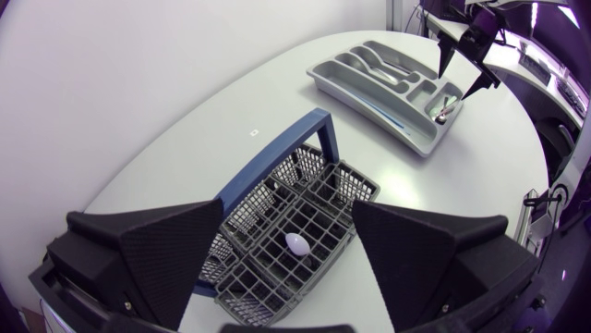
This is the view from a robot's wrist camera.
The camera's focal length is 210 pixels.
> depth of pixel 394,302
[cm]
6
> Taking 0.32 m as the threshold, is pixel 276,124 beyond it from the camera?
yes
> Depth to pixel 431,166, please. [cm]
34
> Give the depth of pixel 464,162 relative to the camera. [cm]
32
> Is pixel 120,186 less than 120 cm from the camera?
yes
